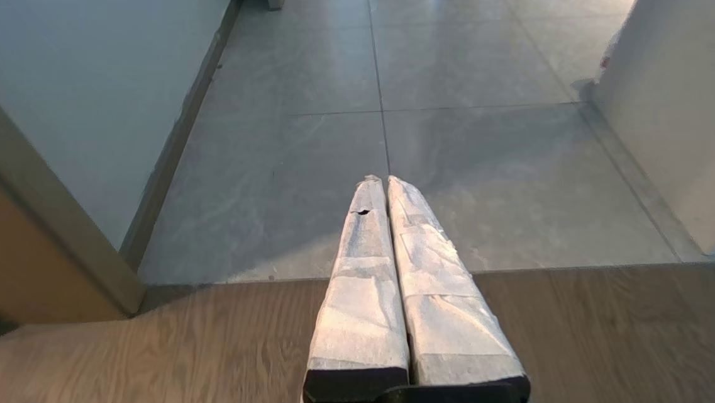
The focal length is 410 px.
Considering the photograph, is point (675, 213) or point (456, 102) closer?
point (675, 213)

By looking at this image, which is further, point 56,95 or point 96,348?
point 96,348

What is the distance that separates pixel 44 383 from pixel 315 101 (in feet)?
3.383

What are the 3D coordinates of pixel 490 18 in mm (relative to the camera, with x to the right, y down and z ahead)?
(566, -780, 1778)

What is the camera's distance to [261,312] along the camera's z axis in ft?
2.781

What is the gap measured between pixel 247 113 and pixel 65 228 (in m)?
0.772

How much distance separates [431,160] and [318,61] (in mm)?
680

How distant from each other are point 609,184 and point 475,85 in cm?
54.9

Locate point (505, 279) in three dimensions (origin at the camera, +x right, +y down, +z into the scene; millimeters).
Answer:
(319, 169, 883)

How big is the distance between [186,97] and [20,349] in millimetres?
809

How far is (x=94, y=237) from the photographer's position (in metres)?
0.723

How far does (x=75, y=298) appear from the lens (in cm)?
77.0

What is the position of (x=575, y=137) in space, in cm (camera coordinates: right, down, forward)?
(63.6, -18.5, 121.0)

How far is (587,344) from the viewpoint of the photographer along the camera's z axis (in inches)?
30.78

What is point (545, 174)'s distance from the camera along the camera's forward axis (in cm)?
110.8

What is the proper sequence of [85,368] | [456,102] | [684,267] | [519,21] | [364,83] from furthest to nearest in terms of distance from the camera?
[519,21], [364,83], [456,102], [684,267], [85,368]

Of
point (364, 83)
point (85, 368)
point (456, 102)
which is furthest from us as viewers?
point (364, 83)

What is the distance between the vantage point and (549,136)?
3.995 ft

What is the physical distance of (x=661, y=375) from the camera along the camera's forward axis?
0.741m

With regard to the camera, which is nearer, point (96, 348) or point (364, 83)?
point (96, 348)

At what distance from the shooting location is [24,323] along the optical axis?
844 millimetres

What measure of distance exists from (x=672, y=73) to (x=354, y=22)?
3.946 ft

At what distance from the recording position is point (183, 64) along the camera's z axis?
4.229ft
